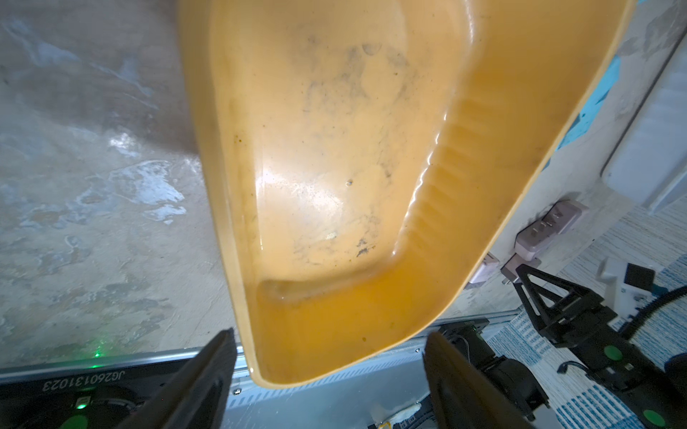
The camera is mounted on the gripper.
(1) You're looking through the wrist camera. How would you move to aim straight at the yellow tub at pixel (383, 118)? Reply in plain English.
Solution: Move 3cm right and 7cm up to align with the yellow tub.
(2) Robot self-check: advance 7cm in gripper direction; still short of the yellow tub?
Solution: Yes.
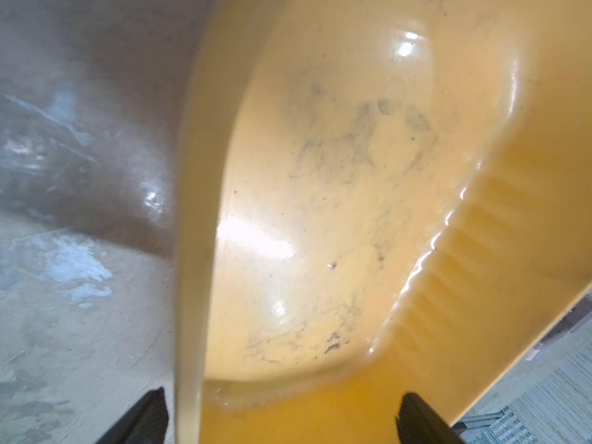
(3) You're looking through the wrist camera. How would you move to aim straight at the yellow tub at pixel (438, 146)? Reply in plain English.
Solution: Move 7cm right and 6cm up to align with the yellow tub.
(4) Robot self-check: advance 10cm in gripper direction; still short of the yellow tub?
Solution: No.
